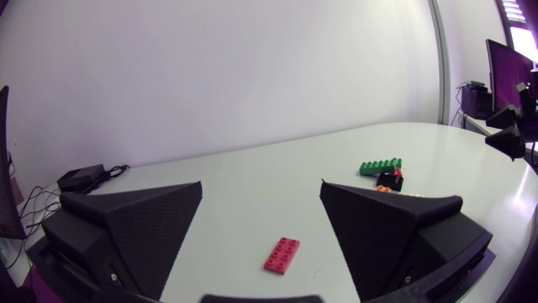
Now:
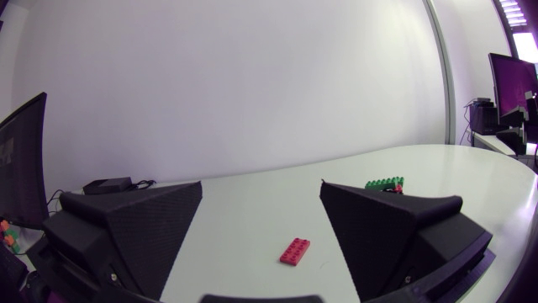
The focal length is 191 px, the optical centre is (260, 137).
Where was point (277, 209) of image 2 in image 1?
[260, 197]
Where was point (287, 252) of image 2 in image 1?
[273, 256]
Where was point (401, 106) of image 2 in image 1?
[393, 81]
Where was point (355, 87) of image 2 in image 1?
[344, 58]
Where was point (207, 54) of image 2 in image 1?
[179, 22]
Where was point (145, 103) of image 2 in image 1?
[114, 81]
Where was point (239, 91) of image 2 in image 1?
[214, 61]
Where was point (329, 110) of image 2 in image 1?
[316, 82]
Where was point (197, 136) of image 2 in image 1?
[169, 114]
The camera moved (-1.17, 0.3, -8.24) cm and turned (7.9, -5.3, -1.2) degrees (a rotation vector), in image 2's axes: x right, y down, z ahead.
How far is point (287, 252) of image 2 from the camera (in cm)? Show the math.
In image 1: (273, 256)
Lens distortion: too large to triangulate
Estimated depth ≈ 29.0 cm
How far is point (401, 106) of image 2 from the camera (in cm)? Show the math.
In image 1: (393, 81)
Lens distortion: too large to triangulate
Estimated depth ≈ 84.4 cm
